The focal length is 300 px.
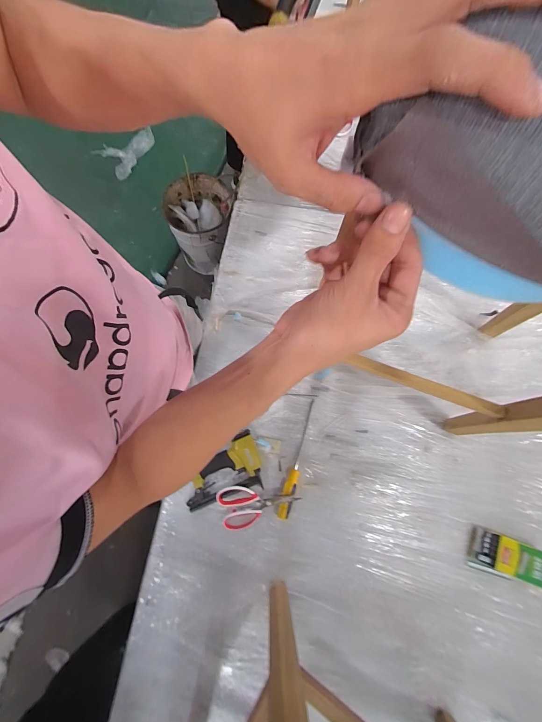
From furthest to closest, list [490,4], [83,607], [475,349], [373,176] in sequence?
[83,607], [475,349], [373,176], [490,4]

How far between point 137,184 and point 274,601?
1965 mm

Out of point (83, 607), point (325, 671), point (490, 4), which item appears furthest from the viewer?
point (83, 607)

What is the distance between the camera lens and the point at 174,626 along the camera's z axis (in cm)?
64.3

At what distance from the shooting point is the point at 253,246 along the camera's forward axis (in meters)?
0.87

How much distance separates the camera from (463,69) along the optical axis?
11.4 centimetres

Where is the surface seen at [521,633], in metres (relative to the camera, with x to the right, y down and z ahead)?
(0.550, 0.597, 0.649)

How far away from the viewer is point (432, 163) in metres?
0.15

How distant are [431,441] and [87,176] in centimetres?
199.0

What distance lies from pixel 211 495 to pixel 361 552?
1.216 feet

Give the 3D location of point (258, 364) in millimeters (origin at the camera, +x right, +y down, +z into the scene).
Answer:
(-11, 3, 246)

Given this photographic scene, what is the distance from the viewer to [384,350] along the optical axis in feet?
2.64

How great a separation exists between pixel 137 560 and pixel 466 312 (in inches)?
57.88

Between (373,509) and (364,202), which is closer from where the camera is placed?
(364,202)

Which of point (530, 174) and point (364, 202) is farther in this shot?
point (364, 202)

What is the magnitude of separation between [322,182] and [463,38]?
0.08 m

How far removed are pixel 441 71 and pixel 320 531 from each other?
0.78 meters

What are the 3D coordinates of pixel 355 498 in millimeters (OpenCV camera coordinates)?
(203, 331, 714)

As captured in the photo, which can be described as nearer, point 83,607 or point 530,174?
point 530,174

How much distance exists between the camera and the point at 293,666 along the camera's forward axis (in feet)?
1.71

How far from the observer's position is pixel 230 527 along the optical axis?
2.275 feet

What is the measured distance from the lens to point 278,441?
740 millimetres

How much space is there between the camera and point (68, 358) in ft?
0.75
